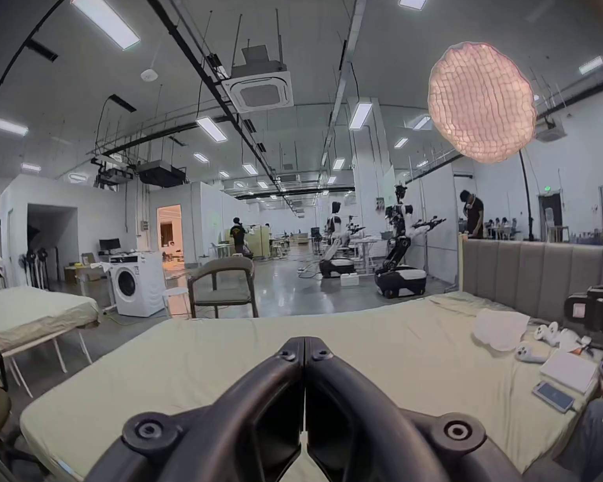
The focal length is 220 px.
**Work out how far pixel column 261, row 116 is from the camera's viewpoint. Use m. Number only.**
6.91

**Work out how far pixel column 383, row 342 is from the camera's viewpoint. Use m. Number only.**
0.82

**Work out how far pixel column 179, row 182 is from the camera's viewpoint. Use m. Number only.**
7.17

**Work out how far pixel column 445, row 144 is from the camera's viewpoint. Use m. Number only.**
7.75

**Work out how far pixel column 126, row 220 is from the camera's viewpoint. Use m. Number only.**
6.53

